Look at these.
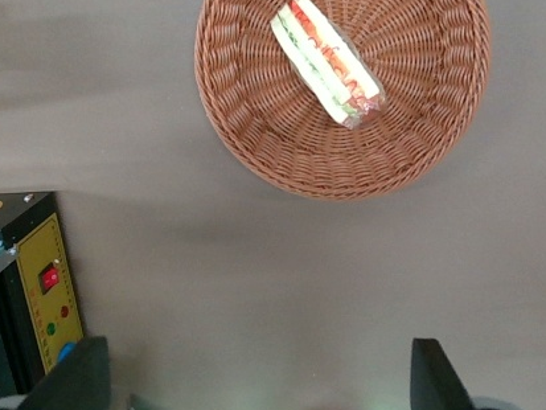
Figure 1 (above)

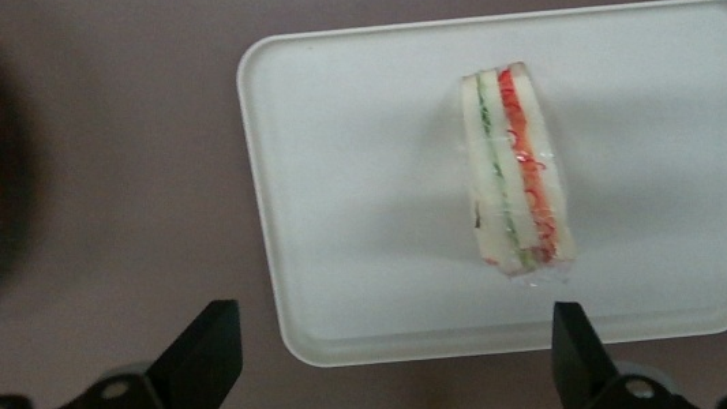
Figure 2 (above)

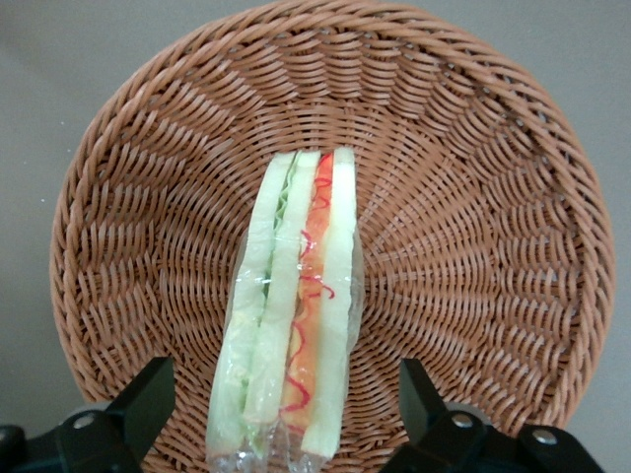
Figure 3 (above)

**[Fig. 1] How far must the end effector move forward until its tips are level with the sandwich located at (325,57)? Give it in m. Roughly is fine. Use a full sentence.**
Along where the gripper points, the separation between its tips and the sandwich located at (325,57) is 0.33 m.

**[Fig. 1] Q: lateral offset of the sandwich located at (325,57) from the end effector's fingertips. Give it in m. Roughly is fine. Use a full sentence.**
Lining my fingers up with the sandwich located at (325,57) takes a sideways move of 0.04 m to the right.

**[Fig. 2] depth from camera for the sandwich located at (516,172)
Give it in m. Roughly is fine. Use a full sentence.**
Looking through the camera, the sandwich located at (516,172) is about 0.33 m away.

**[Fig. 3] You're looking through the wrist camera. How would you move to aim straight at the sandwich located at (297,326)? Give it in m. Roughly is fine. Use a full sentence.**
For a straight-on approach to the sandwich located at (297,326), shift the end effector 0.00 m to the right and 0.02 m up.

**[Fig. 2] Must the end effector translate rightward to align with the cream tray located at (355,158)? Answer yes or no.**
no

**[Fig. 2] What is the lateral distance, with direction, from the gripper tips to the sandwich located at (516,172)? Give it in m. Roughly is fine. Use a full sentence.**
To line the gripper up with the sandwich located at (516,172), it needs to move 0.06 m to the right.

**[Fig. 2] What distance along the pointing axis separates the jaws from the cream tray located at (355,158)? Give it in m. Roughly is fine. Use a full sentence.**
The fingertips would draw level with the cream tray located at (355,158) after a forward move of 0.24 m.

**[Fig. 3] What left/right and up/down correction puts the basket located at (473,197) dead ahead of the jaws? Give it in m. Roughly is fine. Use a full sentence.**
In its own frame, the gripper should go toward the basket located at (473,197) by 0.11 m to the right and 0.07 m up.

